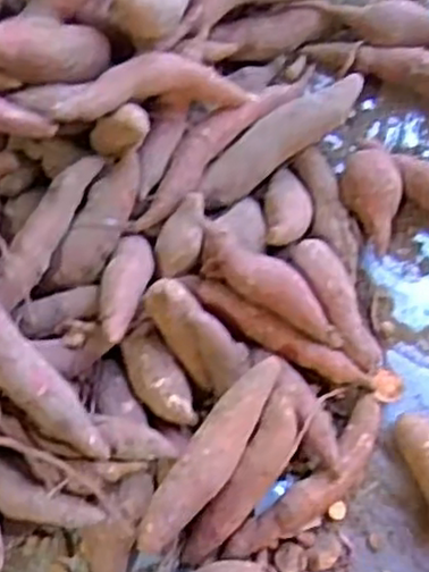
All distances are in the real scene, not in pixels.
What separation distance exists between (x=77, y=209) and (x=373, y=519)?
0.282 metres

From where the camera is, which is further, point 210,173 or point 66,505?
point 210,173

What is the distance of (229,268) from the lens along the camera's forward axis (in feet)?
1.669

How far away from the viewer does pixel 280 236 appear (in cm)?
53.7

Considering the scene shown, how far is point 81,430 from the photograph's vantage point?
0.462 metres

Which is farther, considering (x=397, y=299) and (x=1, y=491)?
(x=397, y=299)

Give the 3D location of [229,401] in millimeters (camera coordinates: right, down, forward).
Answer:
(10, 73, 496)

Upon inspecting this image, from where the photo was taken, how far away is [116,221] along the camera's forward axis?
20.44 inches

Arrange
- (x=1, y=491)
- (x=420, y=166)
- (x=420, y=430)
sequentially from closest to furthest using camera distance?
(x=1, y=491) < (x=420, y=430) < (x=420, y=166)

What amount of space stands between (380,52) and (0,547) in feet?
1.425

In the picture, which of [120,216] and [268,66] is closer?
[120,216]

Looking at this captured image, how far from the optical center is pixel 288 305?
0.511m

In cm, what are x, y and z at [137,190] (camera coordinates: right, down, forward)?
(-5.1, -6.3, 53.1)

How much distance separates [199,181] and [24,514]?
25.0 centimetres

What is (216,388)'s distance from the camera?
0.525 m

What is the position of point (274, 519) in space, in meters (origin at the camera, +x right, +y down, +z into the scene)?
(0.038, 0.150, 0.499)

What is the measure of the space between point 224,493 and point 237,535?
0.111ft

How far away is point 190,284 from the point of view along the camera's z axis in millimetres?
524

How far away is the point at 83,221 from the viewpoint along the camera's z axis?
51.1 cm

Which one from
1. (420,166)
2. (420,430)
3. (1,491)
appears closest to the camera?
(1,491)

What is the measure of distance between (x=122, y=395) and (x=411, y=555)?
21.8 cm

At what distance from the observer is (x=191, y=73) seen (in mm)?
523

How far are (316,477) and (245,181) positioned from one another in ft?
0.691
